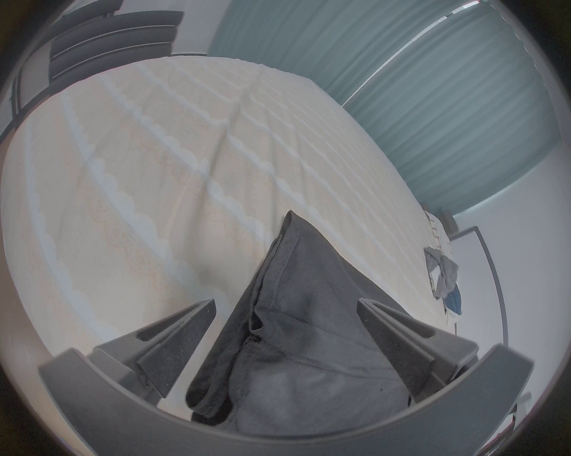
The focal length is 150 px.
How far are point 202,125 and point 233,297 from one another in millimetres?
203

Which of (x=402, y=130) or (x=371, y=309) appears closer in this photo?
(x=371, y=309)

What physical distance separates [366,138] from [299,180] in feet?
2.916

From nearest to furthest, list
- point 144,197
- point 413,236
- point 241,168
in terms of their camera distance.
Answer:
point 144,197
point 241,168
point 413,236

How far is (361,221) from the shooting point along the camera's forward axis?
277 mm

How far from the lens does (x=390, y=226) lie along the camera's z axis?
14.46 inches

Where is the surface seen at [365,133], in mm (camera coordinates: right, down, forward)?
(551, -649, 877)

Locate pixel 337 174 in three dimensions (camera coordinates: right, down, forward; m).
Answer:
(0.107, -0.109, 0.296)

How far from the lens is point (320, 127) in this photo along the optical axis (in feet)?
1.243

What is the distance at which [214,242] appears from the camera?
0.121m

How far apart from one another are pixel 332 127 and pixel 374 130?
41.70 inches

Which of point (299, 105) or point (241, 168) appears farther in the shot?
point (299, 105)

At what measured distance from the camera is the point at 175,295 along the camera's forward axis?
0.090 meters

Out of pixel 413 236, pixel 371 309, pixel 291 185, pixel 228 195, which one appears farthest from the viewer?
pixel 413 236

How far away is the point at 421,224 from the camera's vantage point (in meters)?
0.734

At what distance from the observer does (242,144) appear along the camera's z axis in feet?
0.602

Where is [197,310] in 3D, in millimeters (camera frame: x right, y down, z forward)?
(-47, 44, 70)

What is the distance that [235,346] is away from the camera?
9.5 cm

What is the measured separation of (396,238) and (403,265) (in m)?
0.076

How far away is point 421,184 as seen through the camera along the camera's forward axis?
48.12 inches

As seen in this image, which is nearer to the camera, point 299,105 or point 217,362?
point 217,362

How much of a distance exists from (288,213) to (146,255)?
0.140 meters

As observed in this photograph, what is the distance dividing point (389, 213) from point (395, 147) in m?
1.212
